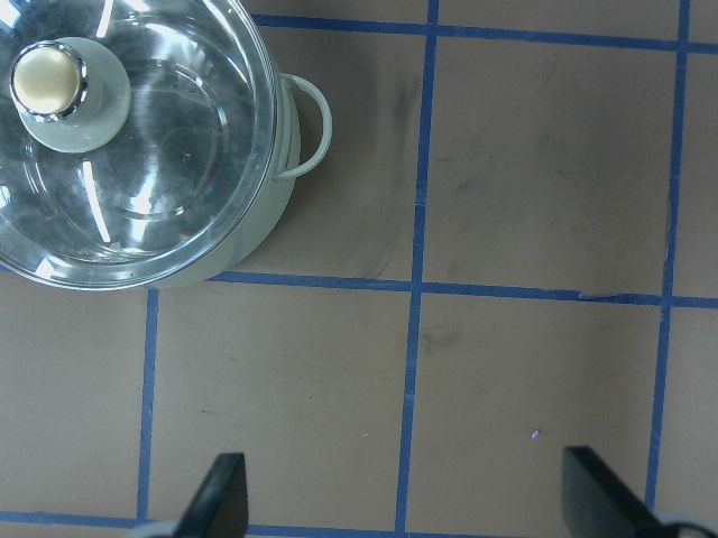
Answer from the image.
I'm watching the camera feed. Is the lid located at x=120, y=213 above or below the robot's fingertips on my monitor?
above

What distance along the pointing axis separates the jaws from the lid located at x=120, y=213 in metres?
0.230

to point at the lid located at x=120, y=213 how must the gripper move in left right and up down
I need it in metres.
left: 0.190, up: 0.078

